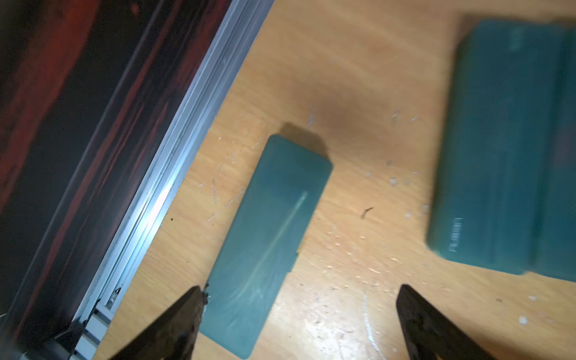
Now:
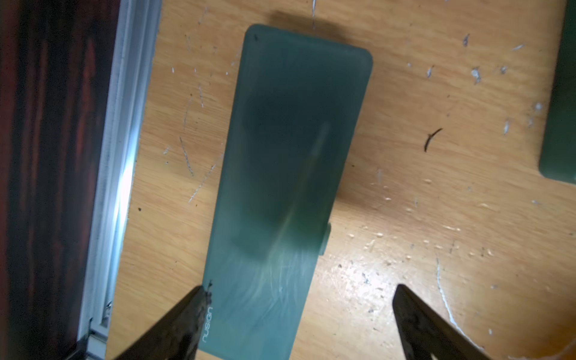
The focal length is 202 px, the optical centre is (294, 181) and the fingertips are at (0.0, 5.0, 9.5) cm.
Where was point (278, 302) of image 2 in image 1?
[255, 300]
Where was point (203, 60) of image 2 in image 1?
[240, 137]
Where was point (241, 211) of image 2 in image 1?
[245, 234]
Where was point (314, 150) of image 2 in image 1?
[296, 205]
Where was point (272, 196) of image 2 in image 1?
[265, 228]
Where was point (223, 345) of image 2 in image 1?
[210, 327]
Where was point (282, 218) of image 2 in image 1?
[269, 243]
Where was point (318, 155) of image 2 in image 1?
[298, 208]
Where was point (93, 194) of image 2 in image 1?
[130, 200]
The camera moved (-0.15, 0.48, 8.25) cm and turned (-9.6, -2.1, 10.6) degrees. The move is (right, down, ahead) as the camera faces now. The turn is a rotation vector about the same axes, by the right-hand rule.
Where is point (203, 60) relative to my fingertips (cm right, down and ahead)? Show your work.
Match in image 1: (240, 137)
Lens distortion: small
With the camera's turn undone = (240, 137) rotated by (9.6, 2.1, -10.6) degrees = (235, 111)
Shift in y = 111 - 60 = 51 px
Pixels from centre = 111 - 181 = -70 px
Depth = (focal length × move down - pixels from centre × move ahead) / shift = (202 × 0.48 - (-70) × 8.25) / 51 = (96.96 - (-577.5)) / 51 = 674.46 / 51 = 13.2 cm
Right of the camera ≈ -5.9 cm
Down from the camera ≈ -7.4 cm
Offset = (right, down, depth) - fingertips = (-5.9, -7.4, 13.2) - (0.0, 5.0, 9.5) = (-5.9, -12.4, 3.7) cm
Between the fingers? no
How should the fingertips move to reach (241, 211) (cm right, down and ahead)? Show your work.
Match in image 1: (245, 234)
Lens distortion: small
With the camera's turn undone = (245, 234) rotated by (9.6, 2.1, -10.6) degrees = (261, 206)
Shift in x = 261 - 241 = 20 px
Pixels from centre = 261 - 294 = -33 px
Depth = (focal length × move right - pixels from centre × move ahead) / shift = (202 × (-0.15) - (-33) × 8.25) / 20 = (-30.3 - (-272.25)) / 20 = 241.95 / 20 = 12.1 cm
Right of the camera = (x - centre x) × depth / focal length = (241 - 294) × 12.1 / 202 = -3.2 cm
Down from the camera = (y - centre y) × depth / focal length = (211 - 181) × 12.1 / 202 = 1.8 cm
Offset = (right, down, depth) - fingertips = (-3.2, 1.8, 12.1) - (0.0, 5.0, 9.5) = (-3.2, -3.2, 2.6) cm
Between the fingers? no
